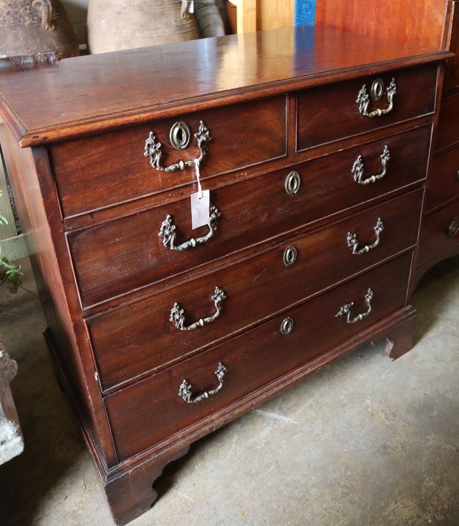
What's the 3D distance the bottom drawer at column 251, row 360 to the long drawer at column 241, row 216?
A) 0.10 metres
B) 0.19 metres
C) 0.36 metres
C
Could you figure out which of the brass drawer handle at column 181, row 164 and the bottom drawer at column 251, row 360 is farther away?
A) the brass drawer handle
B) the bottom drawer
B
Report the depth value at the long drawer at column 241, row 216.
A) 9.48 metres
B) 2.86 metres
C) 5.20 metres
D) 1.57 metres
D
